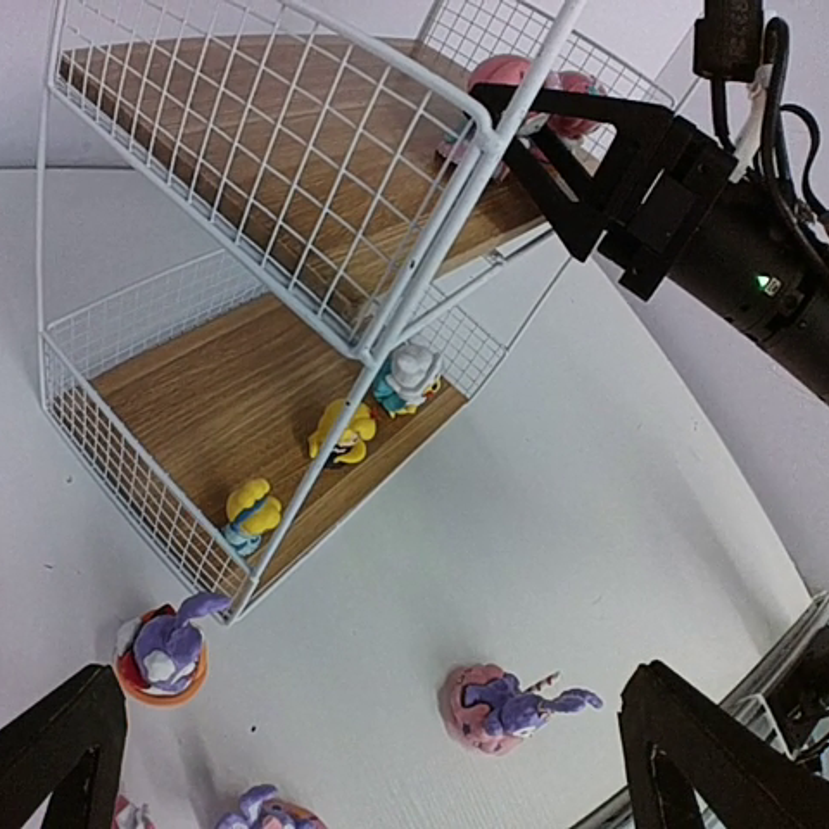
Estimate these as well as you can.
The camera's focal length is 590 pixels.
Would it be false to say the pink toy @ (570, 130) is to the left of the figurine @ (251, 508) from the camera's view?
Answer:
yes
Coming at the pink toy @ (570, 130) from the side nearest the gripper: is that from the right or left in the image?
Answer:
left
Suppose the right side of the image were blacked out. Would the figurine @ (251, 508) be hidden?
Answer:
no
